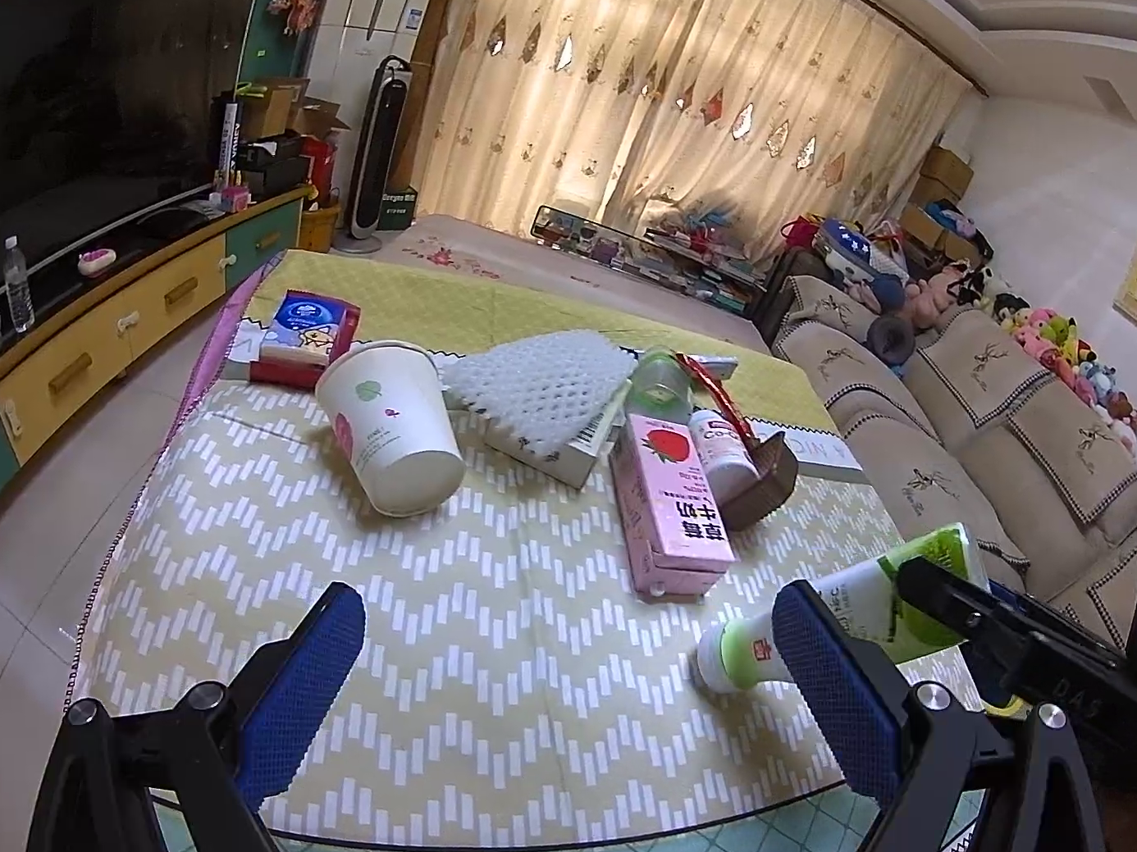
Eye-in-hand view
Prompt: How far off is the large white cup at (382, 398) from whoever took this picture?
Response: 260 mm.

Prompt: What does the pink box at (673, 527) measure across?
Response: 59 mm.

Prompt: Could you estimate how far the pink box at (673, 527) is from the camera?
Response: 283 mm.

